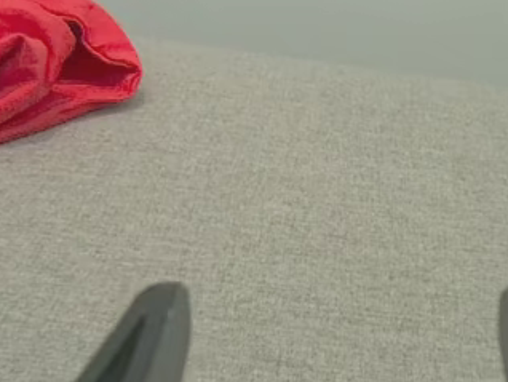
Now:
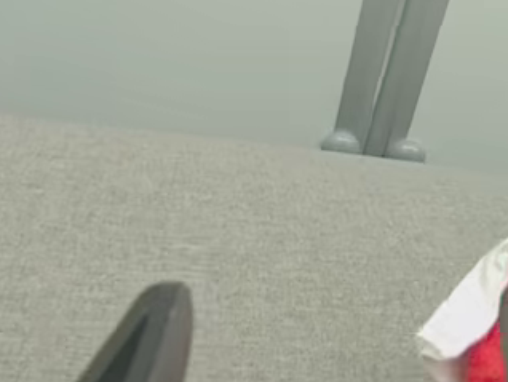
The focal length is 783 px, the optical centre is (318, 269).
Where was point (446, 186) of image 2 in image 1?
out of view
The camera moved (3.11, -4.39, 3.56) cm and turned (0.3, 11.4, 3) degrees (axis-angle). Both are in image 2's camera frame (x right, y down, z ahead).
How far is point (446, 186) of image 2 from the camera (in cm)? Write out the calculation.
In image 1: out of view, so can't triangulate
Depth by eye ≈ 43.5 cm
